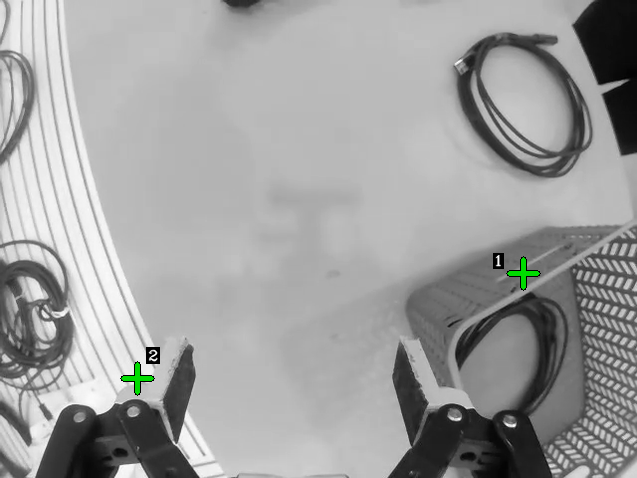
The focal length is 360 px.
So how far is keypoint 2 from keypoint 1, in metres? 0.510 metres
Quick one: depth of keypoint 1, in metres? 0.243 metres
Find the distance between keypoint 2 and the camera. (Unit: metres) 0.467 metres
